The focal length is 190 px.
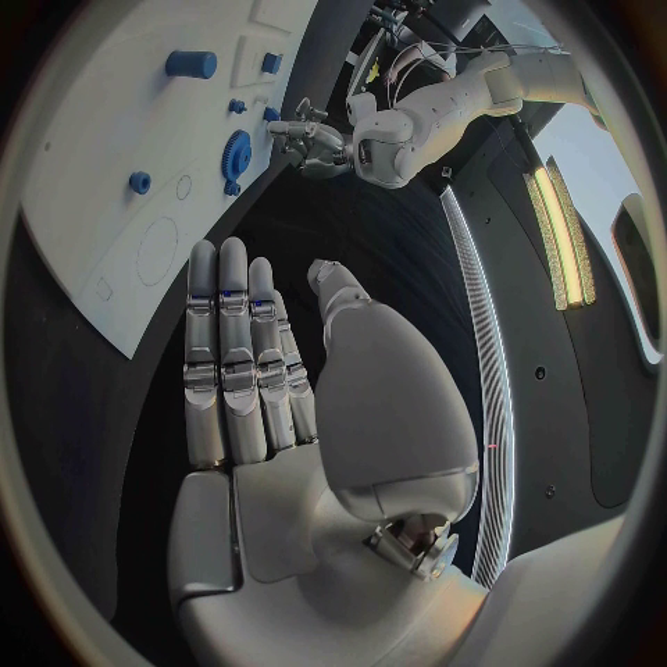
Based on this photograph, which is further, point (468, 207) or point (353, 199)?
point (468, 207)

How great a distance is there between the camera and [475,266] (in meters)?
1.49

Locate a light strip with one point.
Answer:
(556, 229)

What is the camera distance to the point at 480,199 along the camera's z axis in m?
1.64

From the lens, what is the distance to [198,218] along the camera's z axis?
0.19 meters

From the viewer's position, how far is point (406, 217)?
148.9 centimetres

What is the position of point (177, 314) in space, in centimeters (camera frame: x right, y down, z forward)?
(-23.8, -2.4, 23.7)

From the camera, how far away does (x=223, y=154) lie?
6.97 inches

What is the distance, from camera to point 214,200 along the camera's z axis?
0.695ft

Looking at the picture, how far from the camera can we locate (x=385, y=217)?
131.2 centimetres

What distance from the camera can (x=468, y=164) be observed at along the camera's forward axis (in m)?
1.96

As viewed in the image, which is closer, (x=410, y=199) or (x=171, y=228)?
(x=171, y=228)

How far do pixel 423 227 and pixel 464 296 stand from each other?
0.68m

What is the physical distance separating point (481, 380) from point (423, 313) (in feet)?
2.22

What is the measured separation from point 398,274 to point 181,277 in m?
1.14

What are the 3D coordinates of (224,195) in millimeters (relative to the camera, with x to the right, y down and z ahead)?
(-159, -170, 230)

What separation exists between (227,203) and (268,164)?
171mm

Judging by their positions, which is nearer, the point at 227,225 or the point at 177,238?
the point at 177,238
